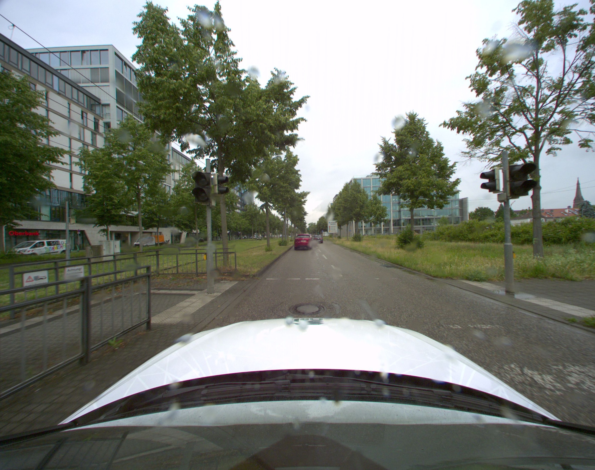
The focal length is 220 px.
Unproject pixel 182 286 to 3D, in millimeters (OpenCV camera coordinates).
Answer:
(-3454, 1503, 6463)

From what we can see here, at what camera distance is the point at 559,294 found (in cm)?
526

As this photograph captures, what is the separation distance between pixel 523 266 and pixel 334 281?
22.1 ft

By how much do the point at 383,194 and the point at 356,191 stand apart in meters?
20.6

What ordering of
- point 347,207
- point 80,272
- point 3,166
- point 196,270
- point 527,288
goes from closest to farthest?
point 80,272, point 527,288, point 196,270, point 3,166, point 347,207

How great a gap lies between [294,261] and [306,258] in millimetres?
1414

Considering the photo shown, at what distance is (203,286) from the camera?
254 inches

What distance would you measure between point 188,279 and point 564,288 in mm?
10631

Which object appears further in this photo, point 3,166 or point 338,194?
point 338,194

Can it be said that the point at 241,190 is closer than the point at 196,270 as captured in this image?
No

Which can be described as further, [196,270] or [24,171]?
[24,171]

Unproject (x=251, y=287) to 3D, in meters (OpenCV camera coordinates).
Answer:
(-1.49, 1.56, 6.55)

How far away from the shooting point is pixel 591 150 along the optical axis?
310 inches

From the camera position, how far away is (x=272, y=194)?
17.7 metres

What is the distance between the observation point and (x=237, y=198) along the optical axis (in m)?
39.9

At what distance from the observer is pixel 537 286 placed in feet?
19.4

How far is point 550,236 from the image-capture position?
16.4 metres

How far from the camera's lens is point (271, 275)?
329 inches

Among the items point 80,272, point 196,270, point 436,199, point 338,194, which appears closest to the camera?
point 80,272

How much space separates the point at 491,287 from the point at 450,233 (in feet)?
85.9

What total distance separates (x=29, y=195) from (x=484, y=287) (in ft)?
65.2

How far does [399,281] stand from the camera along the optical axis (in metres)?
7.23

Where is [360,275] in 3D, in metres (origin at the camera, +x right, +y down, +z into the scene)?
(2.14, 1.53, 8.14)
